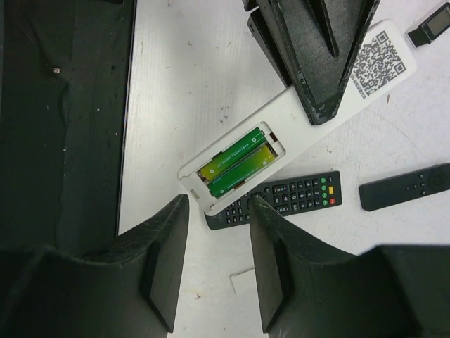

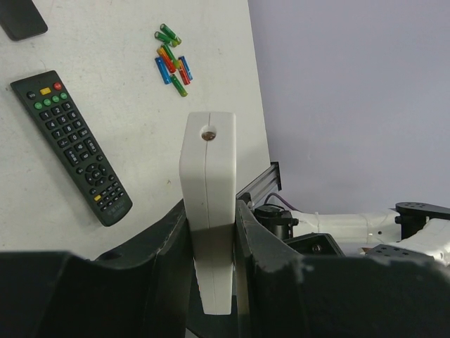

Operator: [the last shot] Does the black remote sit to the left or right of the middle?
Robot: left
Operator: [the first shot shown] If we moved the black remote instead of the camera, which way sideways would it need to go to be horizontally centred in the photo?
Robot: left
